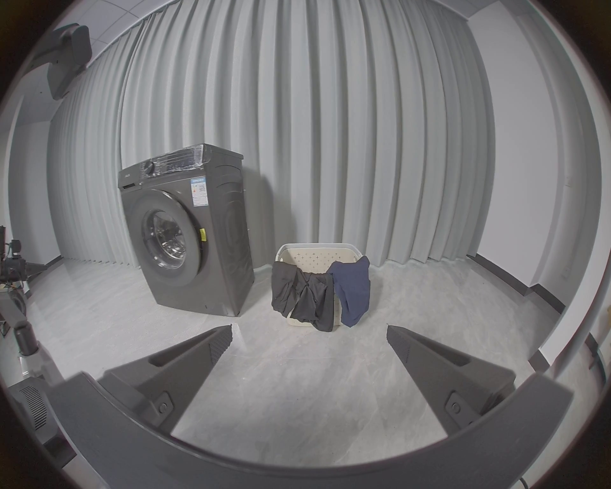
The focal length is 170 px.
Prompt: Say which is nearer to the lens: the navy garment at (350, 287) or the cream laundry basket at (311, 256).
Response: The navy garment.

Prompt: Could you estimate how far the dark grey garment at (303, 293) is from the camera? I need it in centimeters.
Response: The dark grey garment at (303, 293) sits about 63.4 centimeters away.

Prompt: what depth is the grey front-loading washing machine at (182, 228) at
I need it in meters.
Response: About 0.589 meters from the camera.

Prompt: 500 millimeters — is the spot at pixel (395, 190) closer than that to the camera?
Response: nope

